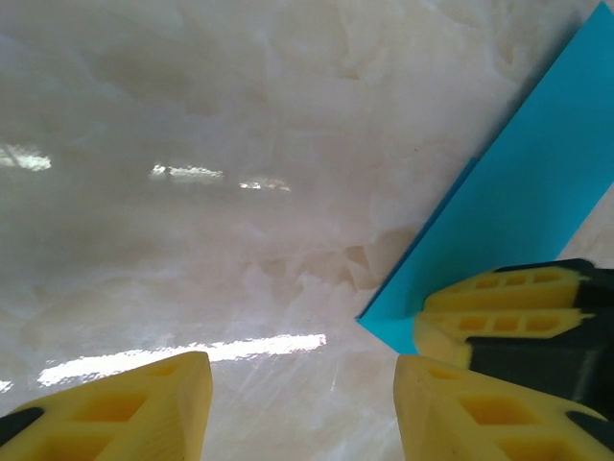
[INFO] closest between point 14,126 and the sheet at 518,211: point 14,126
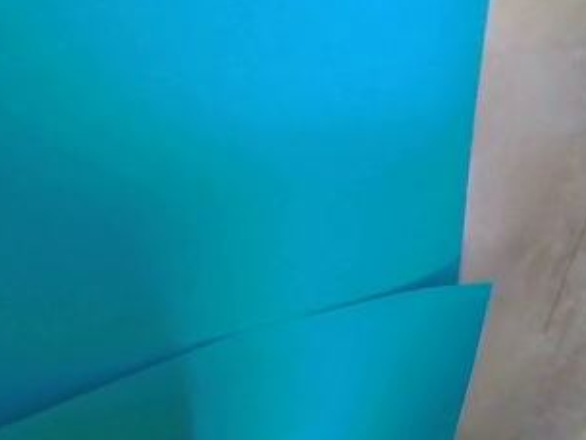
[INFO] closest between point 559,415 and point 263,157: point 263,157
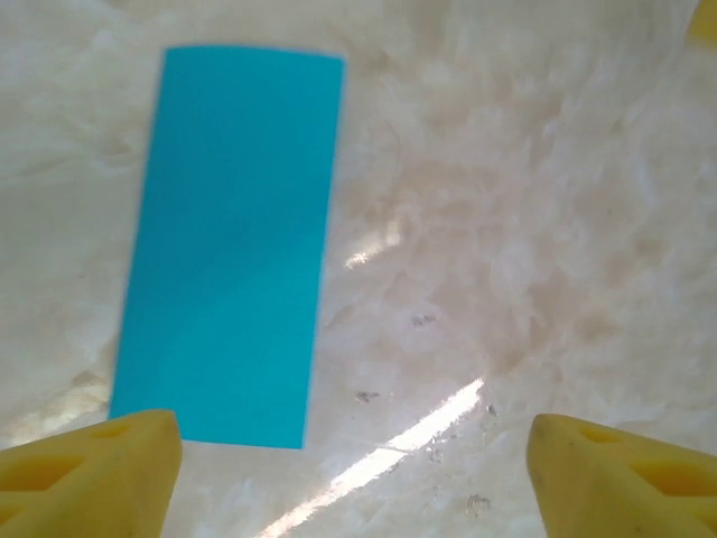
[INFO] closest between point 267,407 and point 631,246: point 267,407
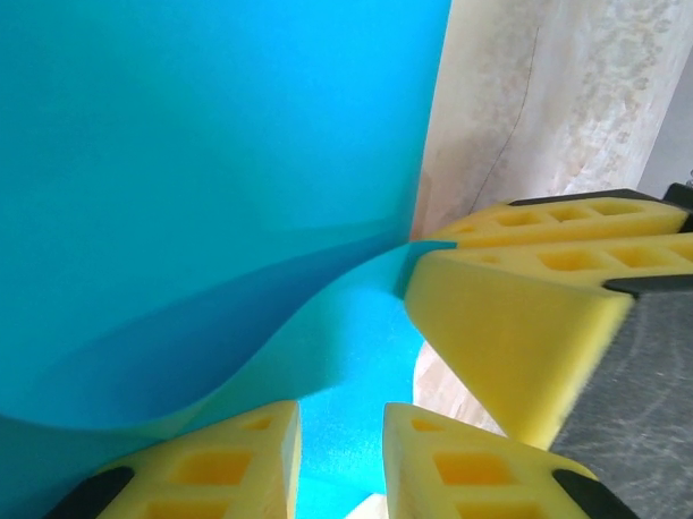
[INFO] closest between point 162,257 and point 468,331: point 162,257
